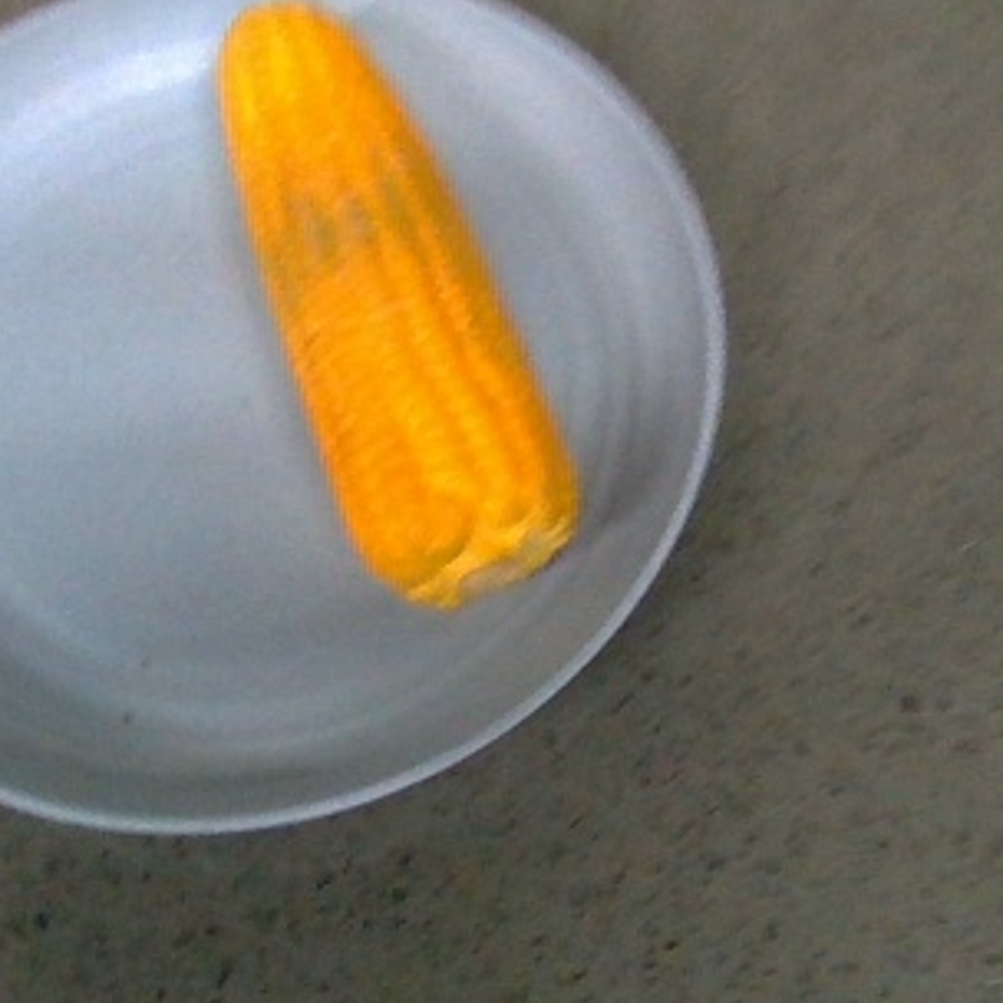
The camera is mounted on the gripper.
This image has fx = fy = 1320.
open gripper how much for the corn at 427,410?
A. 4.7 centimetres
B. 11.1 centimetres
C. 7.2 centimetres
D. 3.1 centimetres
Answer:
A. 4.7 centimetres
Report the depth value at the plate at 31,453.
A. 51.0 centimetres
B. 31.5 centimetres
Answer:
B. 31.5 centimetres
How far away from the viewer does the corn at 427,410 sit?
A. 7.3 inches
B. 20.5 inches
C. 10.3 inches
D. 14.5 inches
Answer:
C. 10.3 inches
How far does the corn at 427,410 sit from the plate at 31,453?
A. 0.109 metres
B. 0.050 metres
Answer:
A. 0.109 metres
